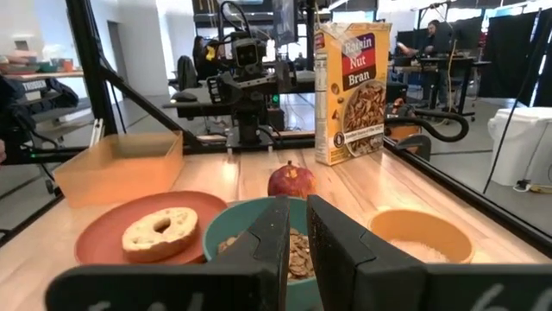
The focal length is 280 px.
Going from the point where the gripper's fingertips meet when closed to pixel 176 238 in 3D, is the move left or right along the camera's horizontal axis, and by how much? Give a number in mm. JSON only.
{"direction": "left", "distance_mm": 135}

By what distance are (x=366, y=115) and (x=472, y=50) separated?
471.0cm

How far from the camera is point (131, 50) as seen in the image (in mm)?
5233

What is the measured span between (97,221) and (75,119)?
134.79 inches

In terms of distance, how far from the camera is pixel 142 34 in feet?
16.947

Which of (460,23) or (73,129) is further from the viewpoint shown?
(460,23)

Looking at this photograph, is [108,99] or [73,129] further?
[73,129]

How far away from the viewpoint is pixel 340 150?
0.652m

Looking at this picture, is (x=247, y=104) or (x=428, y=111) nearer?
(x=247, y=104)

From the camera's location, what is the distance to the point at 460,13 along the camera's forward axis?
16.154ft

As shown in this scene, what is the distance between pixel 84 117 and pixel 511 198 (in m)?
4.292

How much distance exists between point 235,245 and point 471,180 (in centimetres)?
303.4

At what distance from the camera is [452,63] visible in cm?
424.6

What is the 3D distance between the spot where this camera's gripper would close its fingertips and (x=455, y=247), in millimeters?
195

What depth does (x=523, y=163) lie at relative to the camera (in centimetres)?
233.3

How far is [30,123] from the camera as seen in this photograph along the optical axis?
0.724 m

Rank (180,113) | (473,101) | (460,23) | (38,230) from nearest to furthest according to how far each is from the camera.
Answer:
(38,230)
(180,113)
(460,23)
(473,101)

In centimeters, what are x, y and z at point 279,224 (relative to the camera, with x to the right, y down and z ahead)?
(0.1, 1.9, 7.8)

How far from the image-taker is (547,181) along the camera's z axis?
244.1 cm

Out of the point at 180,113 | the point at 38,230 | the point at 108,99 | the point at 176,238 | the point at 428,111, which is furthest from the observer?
the point at 428,111

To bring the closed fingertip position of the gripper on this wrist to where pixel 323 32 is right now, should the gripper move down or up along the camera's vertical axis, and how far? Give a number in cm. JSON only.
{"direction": "up", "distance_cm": 26.4}

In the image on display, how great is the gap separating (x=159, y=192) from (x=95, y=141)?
270 millimetres

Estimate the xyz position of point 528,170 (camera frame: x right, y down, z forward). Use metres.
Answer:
(2.178, 0.112, 2.370)

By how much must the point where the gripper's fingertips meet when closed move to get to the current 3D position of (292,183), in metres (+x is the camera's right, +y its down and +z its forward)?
(0.016, 0.017, 0.279)

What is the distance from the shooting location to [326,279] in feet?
0.274

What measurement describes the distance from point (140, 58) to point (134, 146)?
538.9 centimetres

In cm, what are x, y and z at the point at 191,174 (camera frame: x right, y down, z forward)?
(-18.4, 3.9, 62.3)
